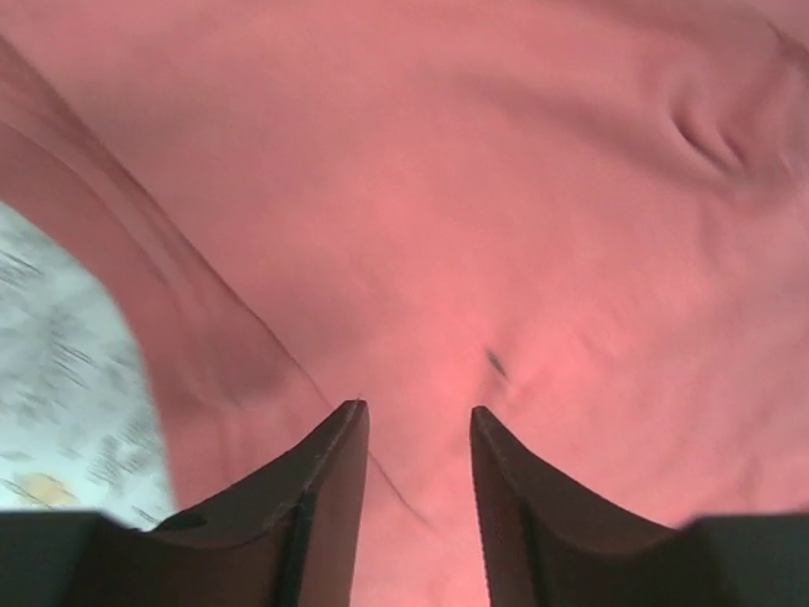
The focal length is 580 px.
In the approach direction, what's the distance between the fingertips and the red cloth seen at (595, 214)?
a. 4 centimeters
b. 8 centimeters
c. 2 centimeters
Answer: b
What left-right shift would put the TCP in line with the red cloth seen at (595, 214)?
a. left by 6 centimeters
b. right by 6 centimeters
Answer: b
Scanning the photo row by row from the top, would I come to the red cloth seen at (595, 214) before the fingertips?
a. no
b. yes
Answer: b
